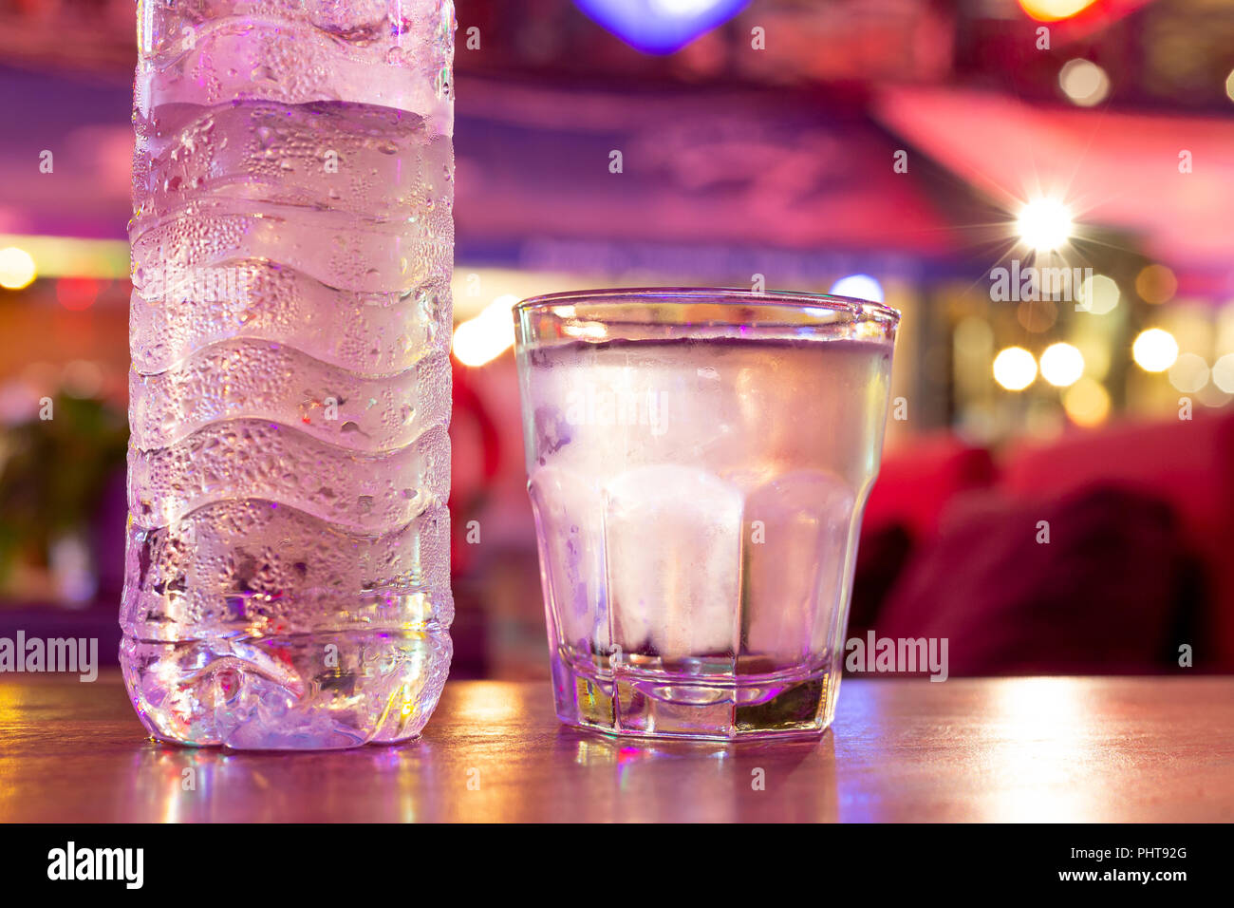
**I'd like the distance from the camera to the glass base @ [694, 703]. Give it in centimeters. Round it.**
Looks like 41 cm.

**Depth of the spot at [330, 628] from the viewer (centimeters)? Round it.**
It's about 40 cm away.

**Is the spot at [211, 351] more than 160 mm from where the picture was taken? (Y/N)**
Y

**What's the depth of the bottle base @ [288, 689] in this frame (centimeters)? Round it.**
It's about 40 cm away.

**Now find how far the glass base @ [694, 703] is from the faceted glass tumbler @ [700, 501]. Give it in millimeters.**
Roughly 42 mm in a straight line.

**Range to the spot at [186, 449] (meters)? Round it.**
Estimated at 0.40 m.

